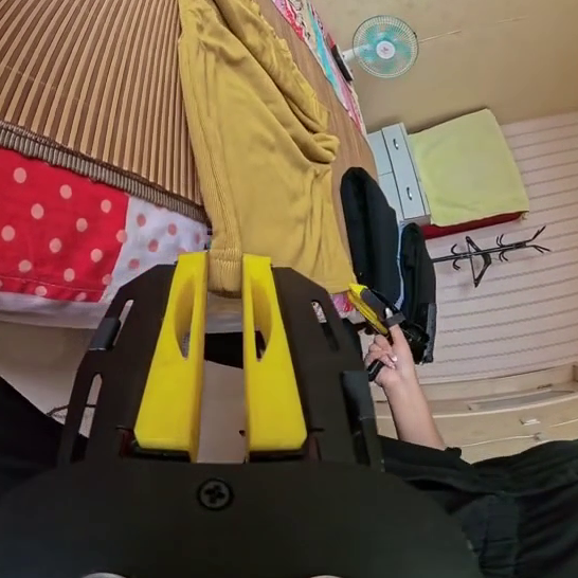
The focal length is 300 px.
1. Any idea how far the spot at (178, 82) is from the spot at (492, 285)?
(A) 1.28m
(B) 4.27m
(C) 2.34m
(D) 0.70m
(B)
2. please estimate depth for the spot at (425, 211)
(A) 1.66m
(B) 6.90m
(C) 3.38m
(C)
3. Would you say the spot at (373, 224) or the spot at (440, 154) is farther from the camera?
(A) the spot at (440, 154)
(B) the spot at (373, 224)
(A)
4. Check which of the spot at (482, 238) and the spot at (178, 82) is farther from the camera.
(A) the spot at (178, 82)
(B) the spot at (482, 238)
(B)
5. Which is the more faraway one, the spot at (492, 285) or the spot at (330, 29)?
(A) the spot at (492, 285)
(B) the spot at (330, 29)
(A)
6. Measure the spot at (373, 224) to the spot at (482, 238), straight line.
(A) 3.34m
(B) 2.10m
(A)
